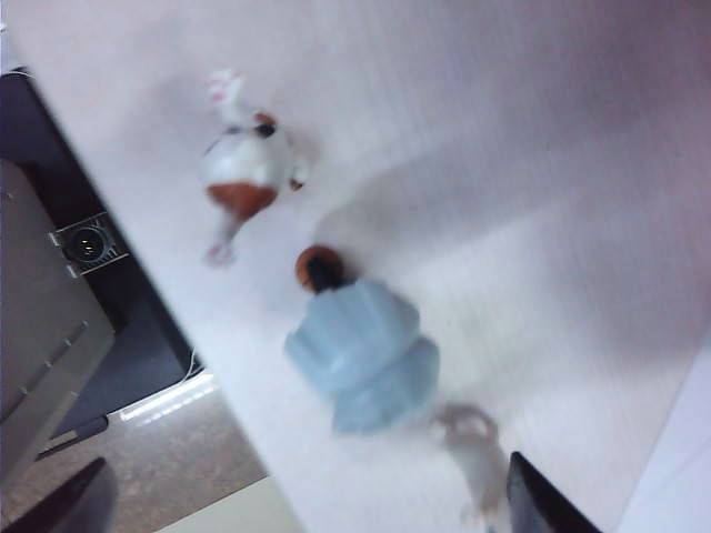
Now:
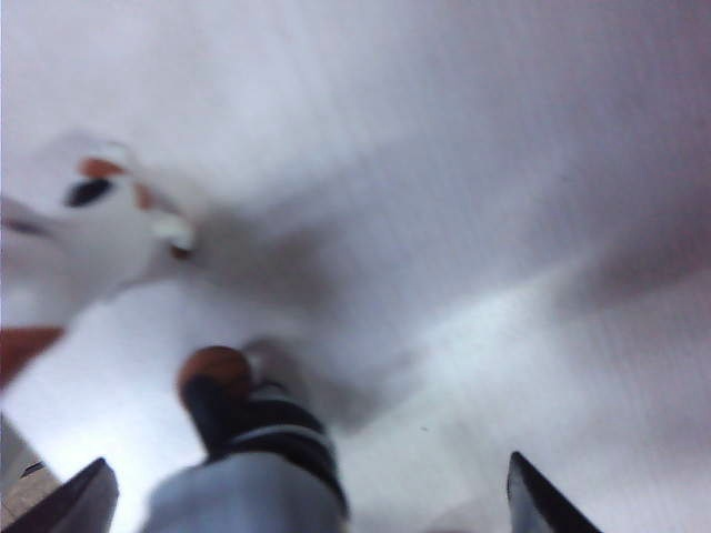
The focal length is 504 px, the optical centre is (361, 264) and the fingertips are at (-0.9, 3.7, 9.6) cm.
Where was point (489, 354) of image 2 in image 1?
[494, 268]
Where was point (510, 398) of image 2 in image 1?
[508, 301]
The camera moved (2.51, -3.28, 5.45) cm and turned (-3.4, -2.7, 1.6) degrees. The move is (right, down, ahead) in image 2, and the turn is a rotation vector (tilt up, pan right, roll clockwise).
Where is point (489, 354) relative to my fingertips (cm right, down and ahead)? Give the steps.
Match in image 1: (494, 268)
Lens distortion: small
With the camera's turn undone = (494, 268) rotated by (3.4, 2.7, -1.6) degrees = (520, 234)
Disparity in y = 234 - 354 = -120 px
Pixels from centre = 234 - 264 = -30 px
Depth = (focal length * move down - pixels from centre * move ahead) / disparity = (504 * (-3.28) - (-30) * 5.45) / (-120) = (-1653.12 - (-163.5)) / (-120) = -1489.62 / (-120) = 12.4 cm
Right of the camera = (x - centre x) * depth / focal length = (489 - 361) * 12.4 / 504 = 3.1 cm
Down from the camera = (y - centre y) * depth / focal length = (354 - 264) * 12.4 / 504 = 2.2 cm
From the fingertips = (right, down, depth) - fingertips = (3.1, 2.2, 12.4) - (-0.9, 3.7, 9.6) = (4.0, -1.5, 2.8) cm
Would closing now pinch that exact spot? no
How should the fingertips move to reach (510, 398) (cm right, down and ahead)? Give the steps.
Match in image 1: (508, 301)
Lens distortion: small
With the camera's turn undone = (508, 301) rotated by (3.4, 2.7, -1.6) degrees = (534, 267)
Disparity in y = 267 - 398 = -131 px
Pixels from centre = 267 - 264 = 3 px
Depth = (focal length * move down - pixels from centre * move ahead) / disparity = (504 * (-3.28) - 3 * 5.45) / (-131) = (-1653.12 - 16.35) / (-131) = -1669.47 / (-131) = 12.7 cm
Right of the camera = (x - centre x) * depth / focal length = (510 - 361) * 12.7 / 504 = 3.8 cm
Down from the camera = (y - centre y) * depth / focal length = (398 - 264) * 12.7 / 504 = 3.4 cm
From the fingertips = (right, down, depth) - fingertips = (3.8, 3.4, 12.7) - (-0.9, 3.7, 9.6) = (4.7, -0.3, 3.1) cm
Would closing now pinch that exact spot? no
